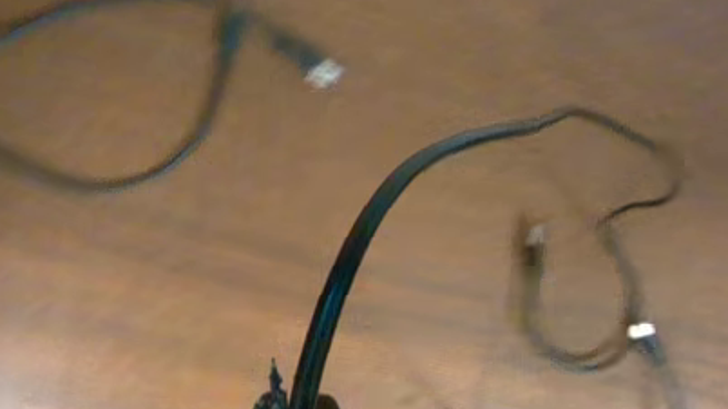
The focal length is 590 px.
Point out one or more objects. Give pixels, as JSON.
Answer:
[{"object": "held cable", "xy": [337, 268]}]

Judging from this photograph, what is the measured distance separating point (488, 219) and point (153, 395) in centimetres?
24.2

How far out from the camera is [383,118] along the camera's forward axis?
38.6 centimetres

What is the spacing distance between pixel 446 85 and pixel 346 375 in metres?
0.198

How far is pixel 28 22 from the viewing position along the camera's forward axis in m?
0.356

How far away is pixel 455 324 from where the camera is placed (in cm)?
38.6

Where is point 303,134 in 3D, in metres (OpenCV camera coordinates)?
(-0.040, -0.045, 0.378)

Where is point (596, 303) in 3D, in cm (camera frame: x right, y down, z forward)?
(15.2, 6.5, 40.0)

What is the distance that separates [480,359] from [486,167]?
0.125 meters

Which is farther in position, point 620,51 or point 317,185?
point 620,51

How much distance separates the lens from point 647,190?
0.409 m

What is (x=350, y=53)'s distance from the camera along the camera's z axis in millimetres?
385

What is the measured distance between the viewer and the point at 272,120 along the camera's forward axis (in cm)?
37.5

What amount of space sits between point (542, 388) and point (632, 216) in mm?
129

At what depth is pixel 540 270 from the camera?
396 mm

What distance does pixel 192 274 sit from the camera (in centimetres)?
36.3

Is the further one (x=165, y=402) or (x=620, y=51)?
(x=620, y=51)
